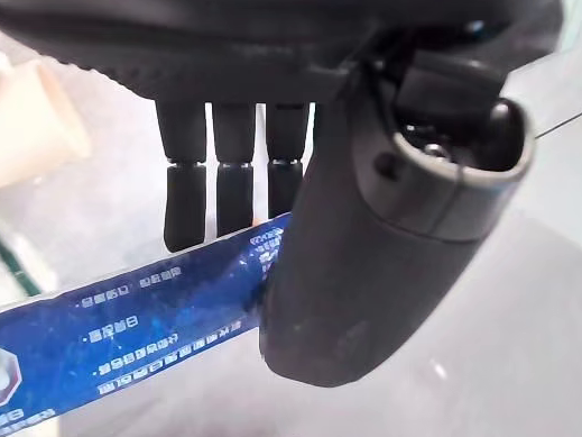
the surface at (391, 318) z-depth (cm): 6.6
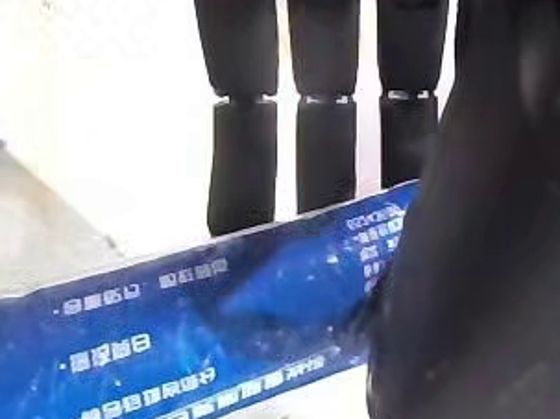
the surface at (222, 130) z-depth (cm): 14.4
